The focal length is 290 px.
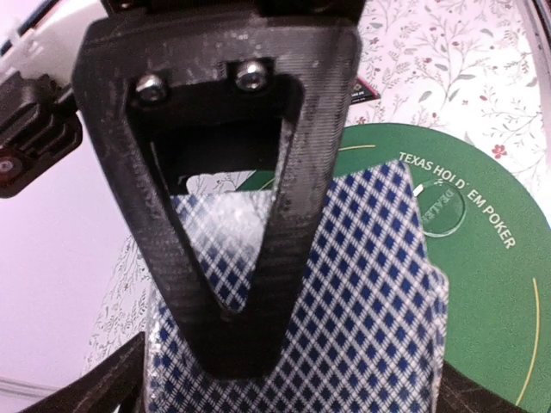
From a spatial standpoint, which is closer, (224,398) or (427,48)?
(224,398)

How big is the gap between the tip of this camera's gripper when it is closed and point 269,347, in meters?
0.045

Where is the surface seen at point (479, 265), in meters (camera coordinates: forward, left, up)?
(0.221, -0.190, -0.058)

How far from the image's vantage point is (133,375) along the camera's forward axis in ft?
0.217

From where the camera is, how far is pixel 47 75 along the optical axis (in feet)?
0.243

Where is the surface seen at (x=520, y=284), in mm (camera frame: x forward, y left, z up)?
(190, -220, -73)

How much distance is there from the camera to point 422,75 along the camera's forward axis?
34.4 cm

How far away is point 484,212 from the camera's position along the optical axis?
0.236 m

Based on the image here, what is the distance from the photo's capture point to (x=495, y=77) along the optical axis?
10.86 inches

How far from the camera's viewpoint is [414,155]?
1.005 ft

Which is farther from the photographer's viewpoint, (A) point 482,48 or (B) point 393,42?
(B) point 393,42

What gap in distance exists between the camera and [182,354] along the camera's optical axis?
2.20 inches

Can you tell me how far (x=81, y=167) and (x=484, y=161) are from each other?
66.3 cm

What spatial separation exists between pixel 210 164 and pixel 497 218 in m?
0.273

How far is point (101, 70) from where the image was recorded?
4.7cm

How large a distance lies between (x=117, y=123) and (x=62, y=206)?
587mm

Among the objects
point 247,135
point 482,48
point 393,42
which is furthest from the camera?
point 393,42

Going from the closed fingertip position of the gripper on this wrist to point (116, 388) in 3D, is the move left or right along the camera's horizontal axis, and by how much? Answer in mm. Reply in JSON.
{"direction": "left", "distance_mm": 42}

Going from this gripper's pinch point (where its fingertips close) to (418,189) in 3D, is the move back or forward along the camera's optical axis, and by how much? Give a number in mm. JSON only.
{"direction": "forward", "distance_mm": 193}

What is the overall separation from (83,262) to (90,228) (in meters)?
0.077

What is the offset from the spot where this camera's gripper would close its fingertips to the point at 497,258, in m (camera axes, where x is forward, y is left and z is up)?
(0.119, -0.206, 0.000)

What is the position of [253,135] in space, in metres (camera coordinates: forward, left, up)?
(0.083, 0.006, 0.019)

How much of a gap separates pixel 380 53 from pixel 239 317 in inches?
18.54

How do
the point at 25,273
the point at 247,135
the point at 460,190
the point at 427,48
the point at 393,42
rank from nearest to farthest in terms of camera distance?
the point at 247,135 < the point at 460,190 < the point at 427,48 < the point at 393,42 < the point at 25,273

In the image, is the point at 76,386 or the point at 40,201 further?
the point at 40,201

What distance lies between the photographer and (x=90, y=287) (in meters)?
0.544

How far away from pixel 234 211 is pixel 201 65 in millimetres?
32
